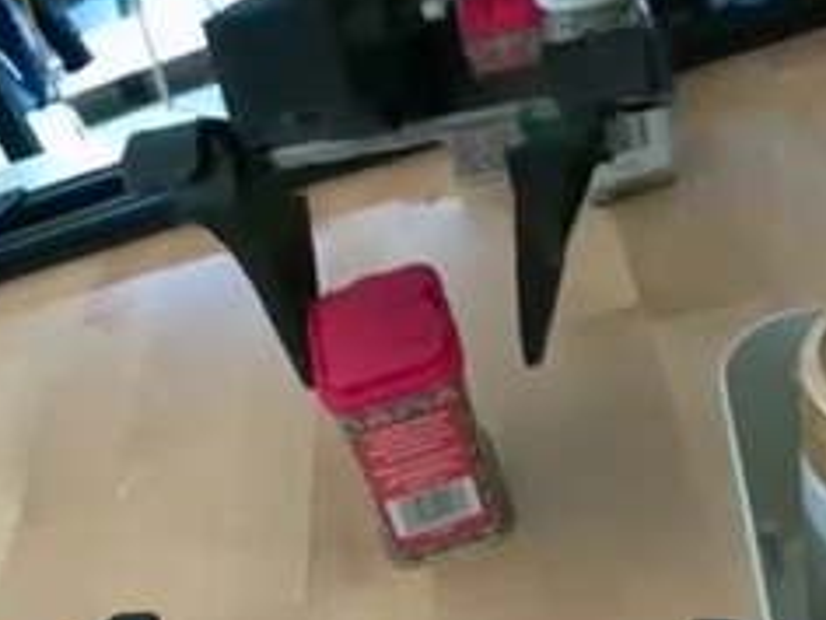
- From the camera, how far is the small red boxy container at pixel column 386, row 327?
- 36.8 cm
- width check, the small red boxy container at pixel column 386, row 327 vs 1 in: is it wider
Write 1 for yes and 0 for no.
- 1
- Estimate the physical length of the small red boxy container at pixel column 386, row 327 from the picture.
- 9.9 cm
